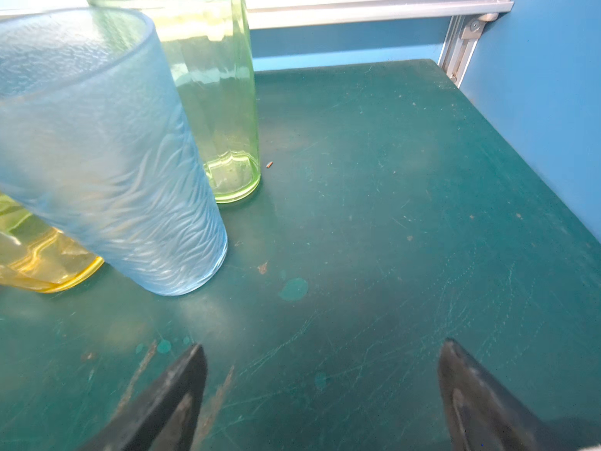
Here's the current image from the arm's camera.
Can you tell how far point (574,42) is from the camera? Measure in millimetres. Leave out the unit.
242

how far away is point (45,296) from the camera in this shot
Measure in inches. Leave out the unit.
7.9

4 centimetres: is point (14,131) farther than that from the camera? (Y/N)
Y

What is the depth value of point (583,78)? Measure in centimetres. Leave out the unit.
23.7

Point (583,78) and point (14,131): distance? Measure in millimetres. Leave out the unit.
422

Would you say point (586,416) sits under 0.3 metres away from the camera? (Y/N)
Y

